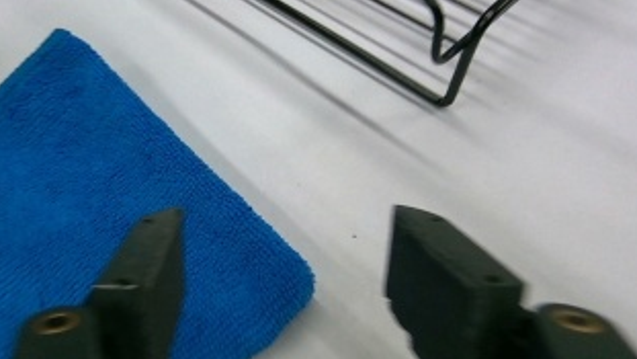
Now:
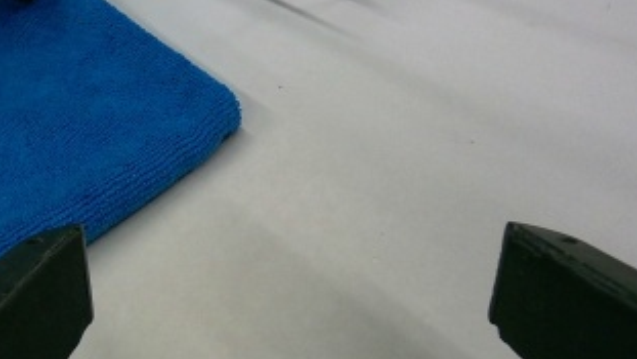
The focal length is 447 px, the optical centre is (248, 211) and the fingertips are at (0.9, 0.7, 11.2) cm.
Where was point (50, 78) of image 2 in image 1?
[69, 200]
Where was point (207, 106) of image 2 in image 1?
[276, 284]
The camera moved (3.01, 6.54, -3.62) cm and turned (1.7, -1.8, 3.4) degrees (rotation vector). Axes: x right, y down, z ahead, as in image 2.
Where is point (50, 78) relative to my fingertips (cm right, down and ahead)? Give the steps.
Same point in image 1: (69, 200)
Lens distortion: small
Without the rotation = (69, 200) rotated by (-1.7, 1.8, -3.4) degrees = (85, 223)
Disparity in y = 223 − 78 = 145 px
Pixels from centre = 223 − 211 = 12 px
Depth = (focal length × move down − pixels from centre × move ahead) ÷ disparity = (447 × 6.54 − 12 × (-3.62)) ÷ 145 = (2923.38 − (-43.44)) ÷ 145 = 2966.82 ÷ 145 = 20.5 cm
Right of the camera = (x − centre x) × depth ÷ focal length = (50 − 248) × 20.5 ÷ 447 = -9.1 cm
Down from the camera = (y − centre y) × depth ÷ focal length = (78 − 211) × 20.5 ÷ 447 = -6.1 cm
Offset = (right, down, depth) − fingertips = (-9.1, -6.1, 20.5) − (0.9, 0.7, 11.2) = (-10.0, -6.8, 9.3) cm
If I closed now, would that point be between the fingertips? no
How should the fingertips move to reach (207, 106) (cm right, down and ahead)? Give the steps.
Same point in image 1: (276, 284)
Lens distortion: small
Without the rotation = (276, 284) rotated by (-1.7, 1.8, -3.4) degrees = (295, 296)
Disparity in y = 296 − 106 = 190 px
Pixels from centre = 296 − 211 = 85 px
Depth = (focal length × move down − pixels from centre × move ahead) ÷ disparity = (447 × 6.54 − 85 × (-3.62)) ÷ 190 = (2923.38 − (-307.7)) ÷ 190 = 3231.08 ÷ 190 = 17.0 cm
Right of the camera = (x − centre x) × depth ÷ focal length = (207 − 248) × 17.0 ÷ 447 = -1.6 cm
Down from the camera = (y − centre y) × depth ÷ focal length = (106 − 211) × 17.0 ÷ 447 = -4.0 cm
Offset = (right, down, depth) − fingertips = (-1.6, -4.0, 17.0) − (0.9, 0.7, 11.2) = (-2.5, -4.7, 5.8) cm
If I closed now, would that point be between the fingertips? no
